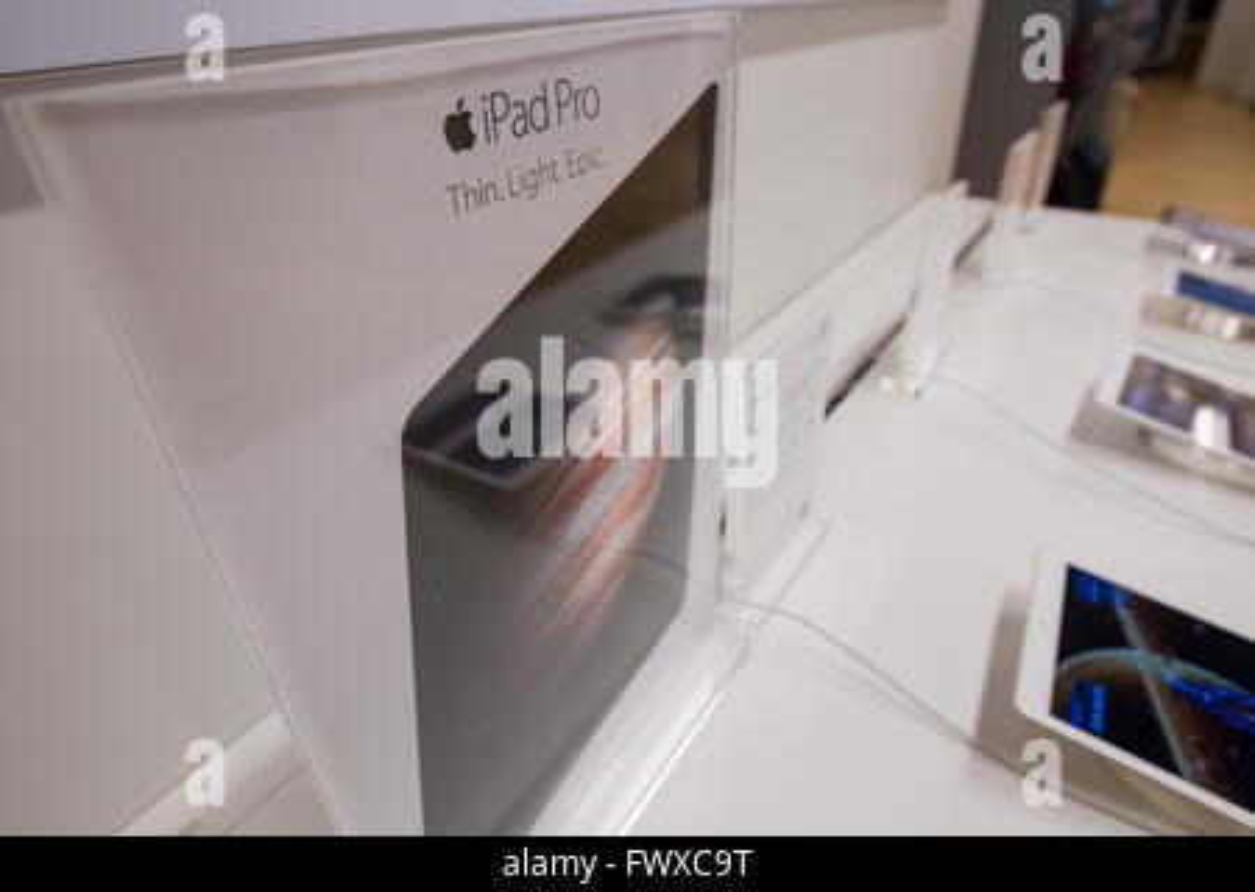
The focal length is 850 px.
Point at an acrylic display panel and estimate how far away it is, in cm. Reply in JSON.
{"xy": [372, 349], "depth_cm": 27.0}
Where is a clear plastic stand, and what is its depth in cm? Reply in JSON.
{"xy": [930, 291], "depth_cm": 85.5}
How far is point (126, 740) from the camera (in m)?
0.391
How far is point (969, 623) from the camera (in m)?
0.592
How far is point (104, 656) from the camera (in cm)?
36.9
